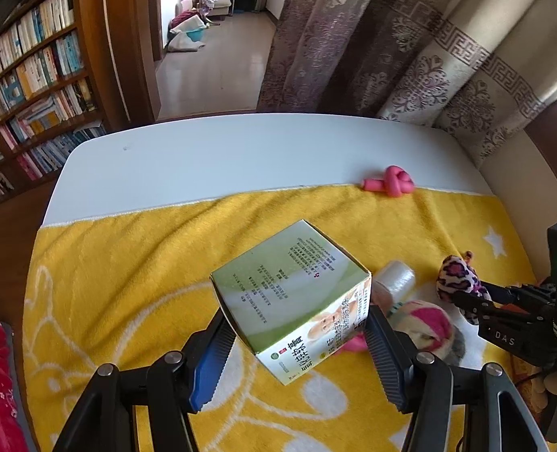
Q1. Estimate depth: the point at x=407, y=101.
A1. about 374 millimetres

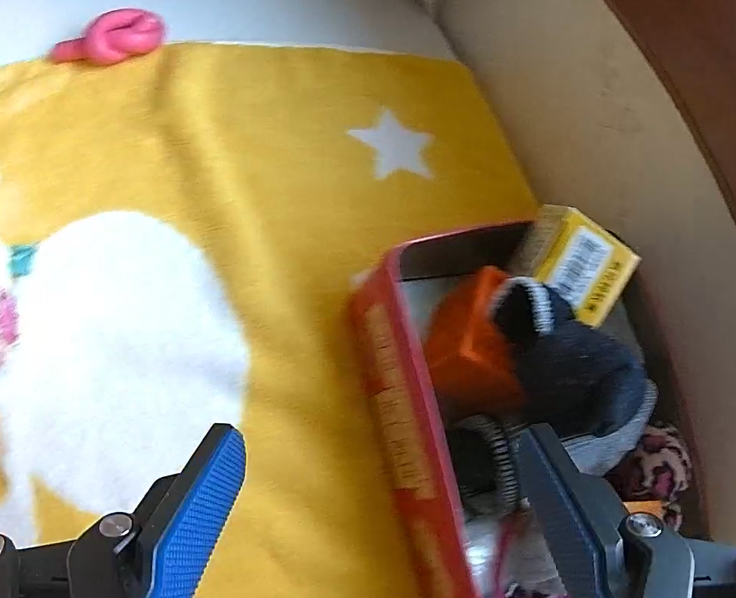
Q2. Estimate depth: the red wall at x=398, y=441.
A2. about 228 millimetres

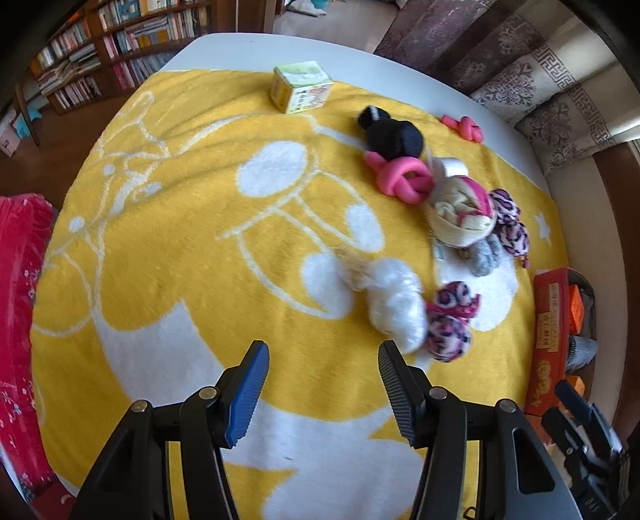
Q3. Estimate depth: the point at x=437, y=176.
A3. about 218 millimetres

